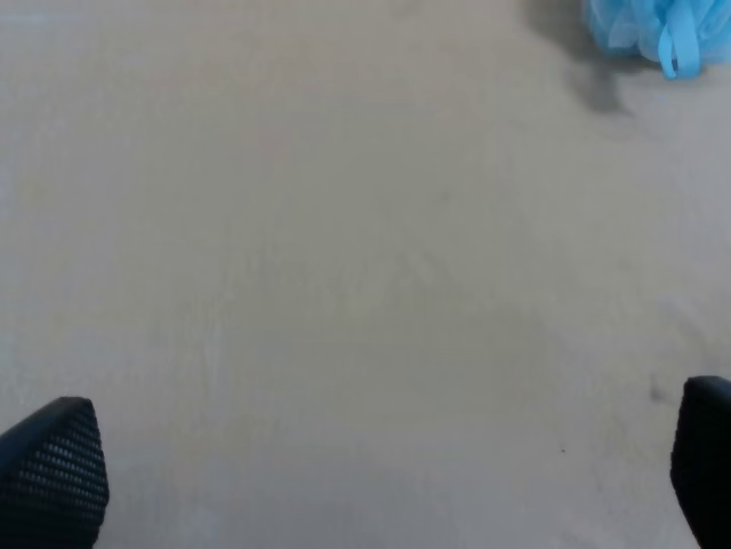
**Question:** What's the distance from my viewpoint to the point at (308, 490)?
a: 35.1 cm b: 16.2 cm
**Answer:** a

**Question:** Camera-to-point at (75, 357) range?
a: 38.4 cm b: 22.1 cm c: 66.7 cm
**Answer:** a

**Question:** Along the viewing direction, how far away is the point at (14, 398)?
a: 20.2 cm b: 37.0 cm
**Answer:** b

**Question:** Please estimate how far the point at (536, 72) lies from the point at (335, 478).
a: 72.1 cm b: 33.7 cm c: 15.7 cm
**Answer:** b

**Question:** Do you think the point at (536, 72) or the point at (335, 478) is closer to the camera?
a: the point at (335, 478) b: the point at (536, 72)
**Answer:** a

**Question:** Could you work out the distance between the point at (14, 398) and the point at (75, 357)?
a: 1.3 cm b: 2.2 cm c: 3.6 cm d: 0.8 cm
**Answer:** c

